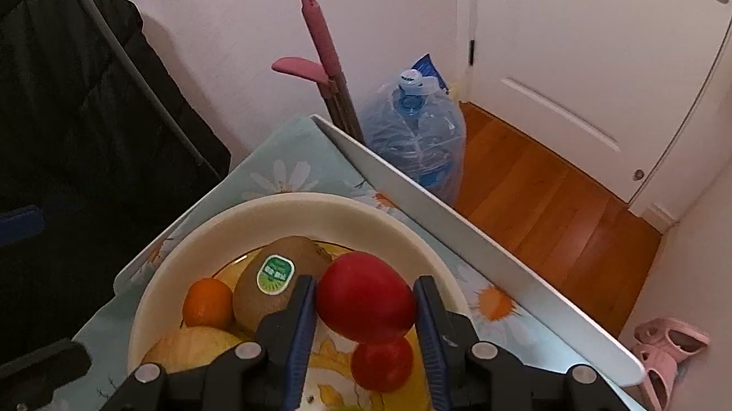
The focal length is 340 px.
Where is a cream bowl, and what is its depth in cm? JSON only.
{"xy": [162, 288], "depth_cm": 18.4}
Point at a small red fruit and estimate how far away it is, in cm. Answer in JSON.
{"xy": [381, 363], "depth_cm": 14.6}
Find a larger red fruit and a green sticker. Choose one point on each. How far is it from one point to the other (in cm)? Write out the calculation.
Larger red fruit: pixel (365, 297), depth ≈ 10.6 cm
Green sticker: pixel (273, 288), depth ≈ 16.1 cm
Offset in the image plane ≈ 4.7 cm
Depth offset = 16.1 − 10.6 = 5.5 cm
Total distance = √(offset in the image plane² + depth offset²) = √(4.7² + 5.5²) = 7.2 cm
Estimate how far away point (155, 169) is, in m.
0.433
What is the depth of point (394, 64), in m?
0.968
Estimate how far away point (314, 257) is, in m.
0.175
